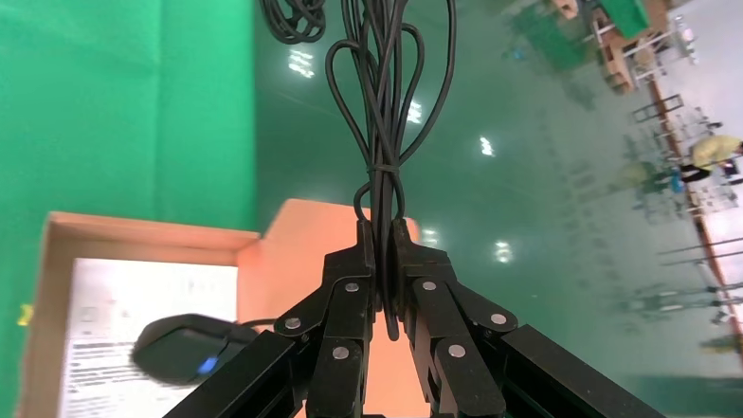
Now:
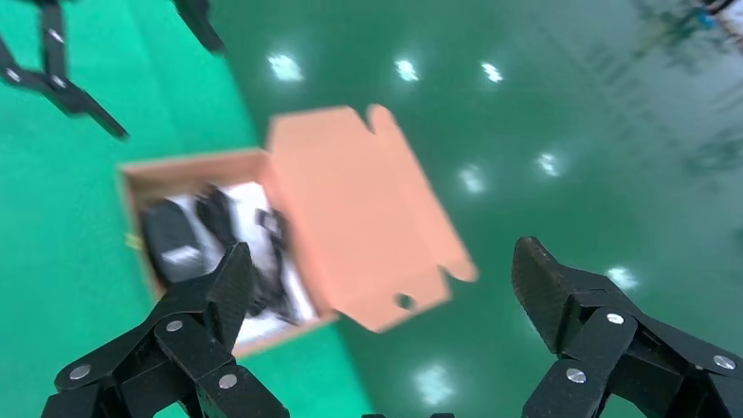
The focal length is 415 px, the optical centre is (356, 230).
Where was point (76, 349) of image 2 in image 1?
out of view
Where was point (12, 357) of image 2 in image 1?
out of view
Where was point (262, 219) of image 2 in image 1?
hidden
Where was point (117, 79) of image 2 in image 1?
[104, 66]
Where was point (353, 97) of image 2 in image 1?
hidden
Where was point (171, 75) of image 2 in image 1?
[178, 84]
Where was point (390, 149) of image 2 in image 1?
hidden
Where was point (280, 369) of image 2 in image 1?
out of view
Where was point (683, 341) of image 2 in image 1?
on the gripper
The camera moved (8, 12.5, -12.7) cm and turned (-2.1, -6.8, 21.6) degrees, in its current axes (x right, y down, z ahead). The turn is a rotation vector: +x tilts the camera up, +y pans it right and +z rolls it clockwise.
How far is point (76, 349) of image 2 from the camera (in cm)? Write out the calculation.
In image 1: out of view, so can't triangulate
Depth ≈ 40.9 cm
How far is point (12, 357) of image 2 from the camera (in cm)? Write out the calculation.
In image 1: out of view, so can't triangulate
Depth ≈ 38.5 cm
